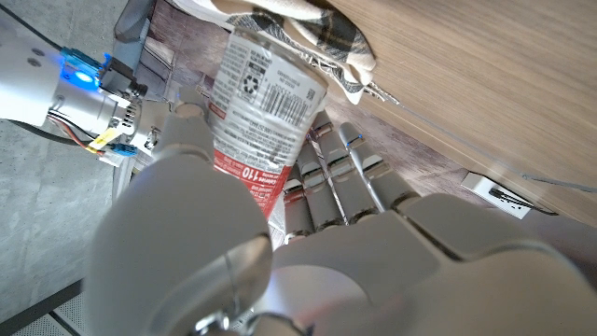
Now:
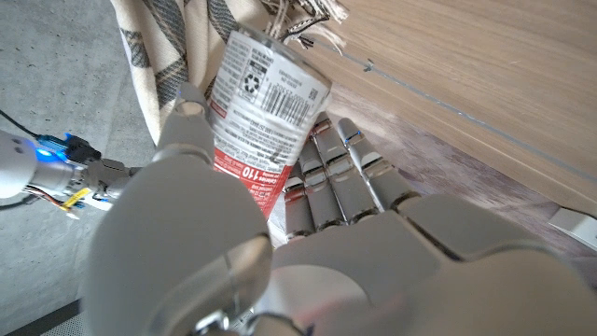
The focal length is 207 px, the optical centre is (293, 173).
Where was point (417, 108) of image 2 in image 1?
hidden
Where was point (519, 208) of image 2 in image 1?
[441, 175]
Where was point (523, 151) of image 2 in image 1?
[433, 128]
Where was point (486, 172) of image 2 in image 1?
[418, 147]
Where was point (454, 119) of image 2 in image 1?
[385, 103]
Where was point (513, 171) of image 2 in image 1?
[434, 145]
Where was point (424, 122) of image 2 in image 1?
[368, 106]
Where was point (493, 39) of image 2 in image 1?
[385, 46]
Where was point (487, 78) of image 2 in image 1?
[392, 73]
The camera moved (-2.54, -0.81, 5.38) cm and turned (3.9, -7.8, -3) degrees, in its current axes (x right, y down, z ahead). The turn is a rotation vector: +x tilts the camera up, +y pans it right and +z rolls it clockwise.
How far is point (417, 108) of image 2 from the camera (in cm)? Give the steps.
Match in image 1: hidden, so can't triangulate
Estimated depth: about 45.3 cm
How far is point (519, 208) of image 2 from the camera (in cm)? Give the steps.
Match in image 1: (441, 175)
Lens distortion: small
Without the rotation = (441, 175) rotated by (-3.9, 7.8, 3) degrees = (489, 200)
Disparity in x = 489 - 519 = -30 px
Pixels from centre = 489 - 293 = 196 px
Depth = (focal length * move right - pixels from centre * move ahead) / disparity = (207 * (-2.54) - 196 * 5.38) / (-30) = (-525.78 - 1054.48) / (-30) = -1580.26 / (-30) = 52.7 cm
